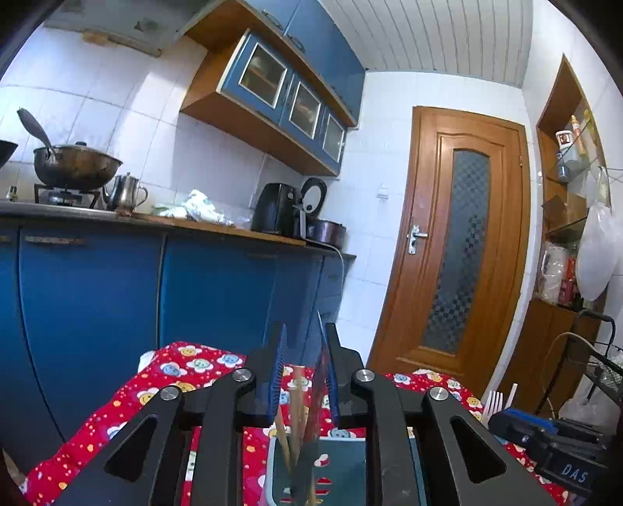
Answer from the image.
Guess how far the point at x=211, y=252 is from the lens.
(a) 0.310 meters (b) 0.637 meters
(b) 0.637 meters
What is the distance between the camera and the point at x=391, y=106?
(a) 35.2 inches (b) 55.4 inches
(b) 55.4 inches
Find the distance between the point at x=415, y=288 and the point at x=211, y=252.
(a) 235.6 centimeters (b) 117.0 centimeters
(b) 117.0 centimeters
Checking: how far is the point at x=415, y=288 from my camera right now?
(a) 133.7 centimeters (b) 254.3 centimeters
(a) 133.7 centimeters
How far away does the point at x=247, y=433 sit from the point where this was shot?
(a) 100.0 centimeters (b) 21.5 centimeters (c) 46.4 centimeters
(b) 21.5 centimeters
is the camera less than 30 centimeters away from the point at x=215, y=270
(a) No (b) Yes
(a) No
